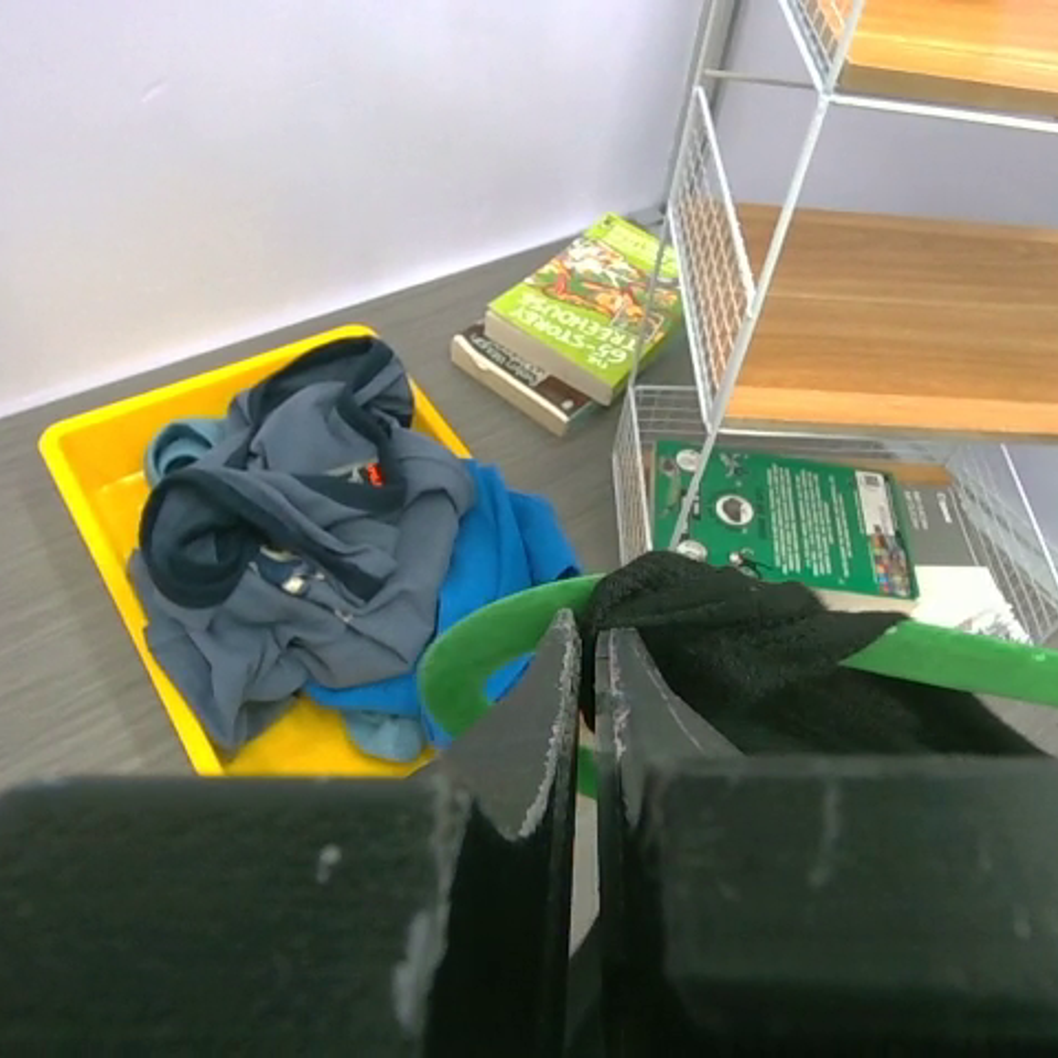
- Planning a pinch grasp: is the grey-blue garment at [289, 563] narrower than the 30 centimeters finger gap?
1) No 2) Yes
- 2) Yes
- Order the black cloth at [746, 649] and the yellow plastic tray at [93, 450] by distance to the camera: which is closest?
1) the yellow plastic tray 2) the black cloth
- 2) the black cloth
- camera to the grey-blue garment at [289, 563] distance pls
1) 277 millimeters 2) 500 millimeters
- 2) 500 millimeters
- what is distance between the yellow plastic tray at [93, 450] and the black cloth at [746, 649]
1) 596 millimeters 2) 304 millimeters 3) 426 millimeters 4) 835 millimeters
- 1) 596 millimeters
